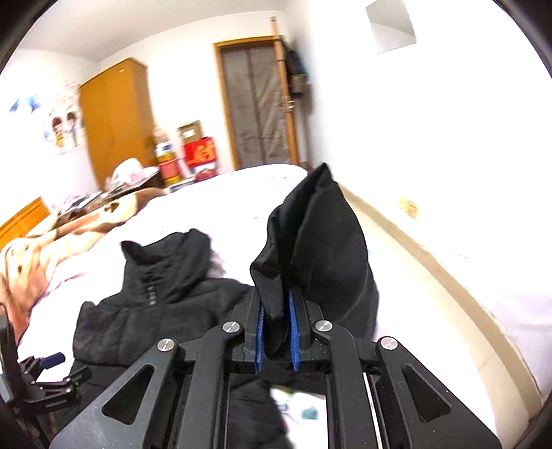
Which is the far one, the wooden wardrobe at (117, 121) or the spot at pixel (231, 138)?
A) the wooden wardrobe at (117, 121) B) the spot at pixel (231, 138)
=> B
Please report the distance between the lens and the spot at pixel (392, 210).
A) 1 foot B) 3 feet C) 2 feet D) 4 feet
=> D
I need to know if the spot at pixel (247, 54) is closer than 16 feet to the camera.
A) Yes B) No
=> A
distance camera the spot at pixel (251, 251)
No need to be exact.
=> 2 feet
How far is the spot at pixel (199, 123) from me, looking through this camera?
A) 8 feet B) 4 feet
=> A
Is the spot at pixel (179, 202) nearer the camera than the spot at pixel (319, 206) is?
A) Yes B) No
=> B
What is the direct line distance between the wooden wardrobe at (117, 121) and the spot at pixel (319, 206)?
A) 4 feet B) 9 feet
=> B
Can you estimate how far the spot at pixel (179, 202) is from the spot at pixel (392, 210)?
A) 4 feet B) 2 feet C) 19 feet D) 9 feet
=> A
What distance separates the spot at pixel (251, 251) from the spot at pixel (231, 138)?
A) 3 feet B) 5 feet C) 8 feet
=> C
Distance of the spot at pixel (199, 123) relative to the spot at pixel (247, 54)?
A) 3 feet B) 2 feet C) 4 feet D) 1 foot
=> C
